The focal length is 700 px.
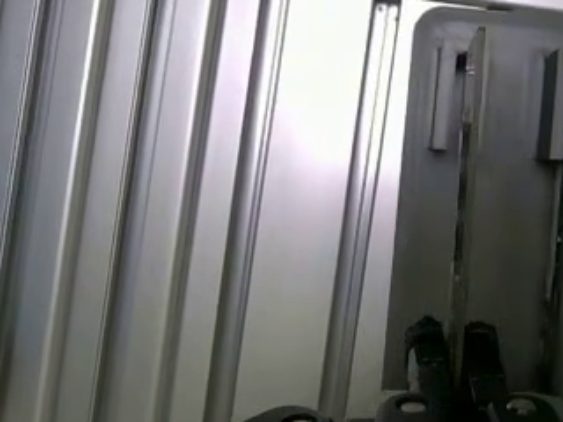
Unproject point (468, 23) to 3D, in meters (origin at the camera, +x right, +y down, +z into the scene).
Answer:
(0.062, -0.062, 0.220)

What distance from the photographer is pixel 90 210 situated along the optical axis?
25.9cm

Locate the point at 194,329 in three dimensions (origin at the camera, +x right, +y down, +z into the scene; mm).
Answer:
(-29, 41, 255)

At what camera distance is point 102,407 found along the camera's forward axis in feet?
0.859

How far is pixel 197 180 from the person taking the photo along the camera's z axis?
0.830 feet

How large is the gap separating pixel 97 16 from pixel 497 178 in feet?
0.499

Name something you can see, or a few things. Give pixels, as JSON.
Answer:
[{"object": "ram", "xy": [460, 189]}]

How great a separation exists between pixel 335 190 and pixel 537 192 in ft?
0.229

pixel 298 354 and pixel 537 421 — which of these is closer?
pixel 537 421

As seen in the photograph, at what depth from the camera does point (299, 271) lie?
0.249 meters

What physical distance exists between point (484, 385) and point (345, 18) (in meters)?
0.156

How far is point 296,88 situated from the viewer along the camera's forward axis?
24.5cm

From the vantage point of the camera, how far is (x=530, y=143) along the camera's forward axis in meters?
0.219

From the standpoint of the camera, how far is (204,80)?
0.822 feet

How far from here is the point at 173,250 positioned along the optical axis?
25.5cm

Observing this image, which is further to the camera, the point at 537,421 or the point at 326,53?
the point at 326,53

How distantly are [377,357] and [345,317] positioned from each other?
0.058ft

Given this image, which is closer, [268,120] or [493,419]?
[493,419]
